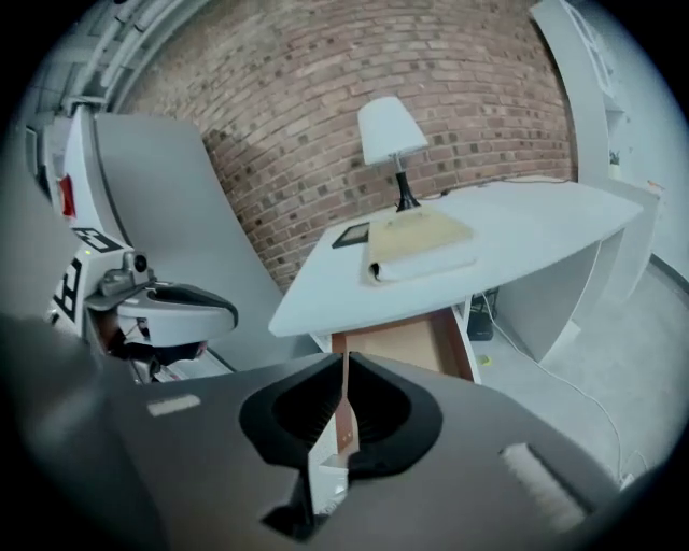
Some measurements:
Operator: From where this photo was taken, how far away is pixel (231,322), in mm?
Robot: about 121 mm
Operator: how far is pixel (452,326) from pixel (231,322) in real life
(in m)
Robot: about 0.394 m
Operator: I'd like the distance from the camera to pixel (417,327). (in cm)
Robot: about 40.6 cm
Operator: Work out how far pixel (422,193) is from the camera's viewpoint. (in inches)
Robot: about 25.4 in
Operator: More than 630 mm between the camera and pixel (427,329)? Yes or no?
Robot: no
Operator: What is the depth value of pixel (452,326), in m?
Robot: about 0.315 m
